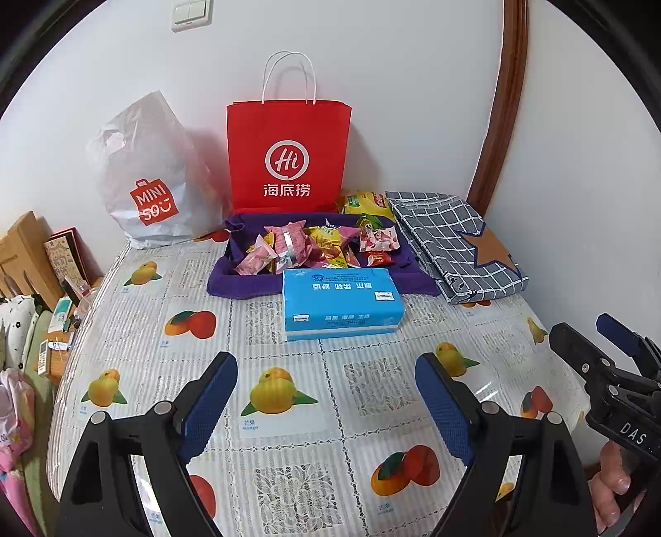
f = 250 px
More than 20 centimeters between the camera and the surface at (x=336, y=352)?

yes

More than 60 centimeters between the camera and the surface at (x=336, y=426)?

no

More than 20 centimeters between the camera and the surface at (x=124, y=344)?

yes

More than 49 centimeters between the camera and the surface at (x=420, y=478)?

no

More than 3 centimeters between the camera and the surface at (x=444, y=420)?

yes

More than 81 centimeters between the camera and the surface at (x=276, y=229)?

no

